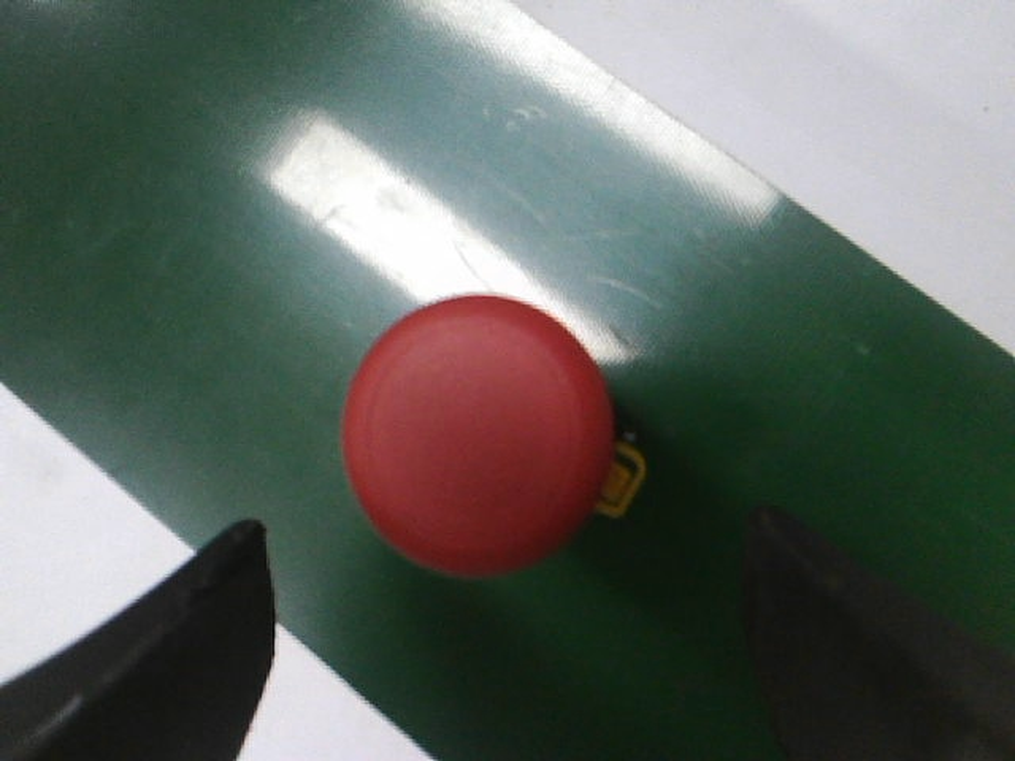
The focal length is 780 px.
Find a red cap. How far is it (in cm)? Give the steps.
Position in the image: (476, 432)
Edges: (409, 313), (547, 554)
Apparent size = sqrt((547 - 409)^2 + (554 - 313)^2) = 278 px
Real size ≈ 4.1 cm
Depth = focal length * real size / apparent size = 780 * 4.1 / 278 = 11.5 cm
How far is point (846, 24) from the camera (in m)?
0.241
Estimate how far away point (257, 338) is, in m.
0.189
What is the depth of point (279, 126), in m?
0.191
